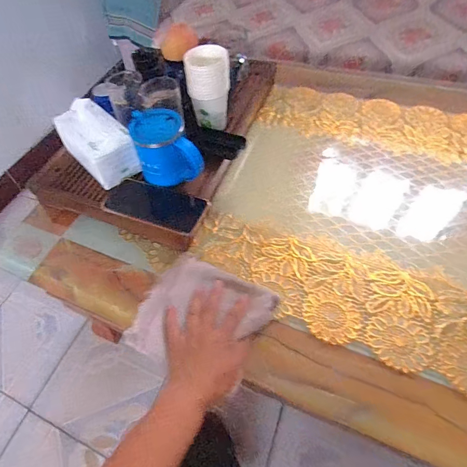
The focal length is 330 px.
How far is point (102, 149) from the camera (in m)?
0.54
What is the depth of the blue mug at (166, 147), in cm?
53.9
